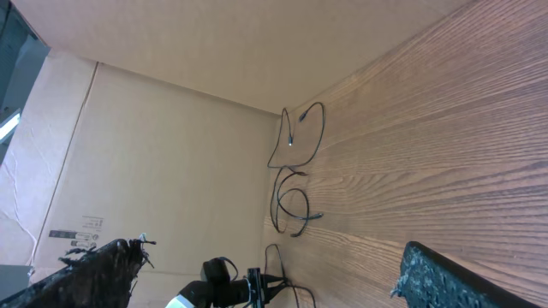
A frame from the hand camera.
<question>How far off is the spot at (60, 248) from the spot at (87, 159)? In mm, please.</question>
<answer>approx. 268 millimetres</answer>
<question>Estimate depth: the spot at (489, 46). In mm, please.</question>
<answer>approx. 382 millimetres</answer>
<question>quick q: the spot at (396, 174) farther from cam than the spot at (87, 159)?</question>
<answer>no</answer>
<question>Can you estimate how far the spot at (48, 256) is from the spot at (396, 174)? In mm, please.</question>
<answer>approx. 942 millimetres</answer>
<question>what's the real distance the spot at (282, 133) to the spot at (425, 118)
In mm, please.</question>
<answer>approx. 613 millimetres</answer>
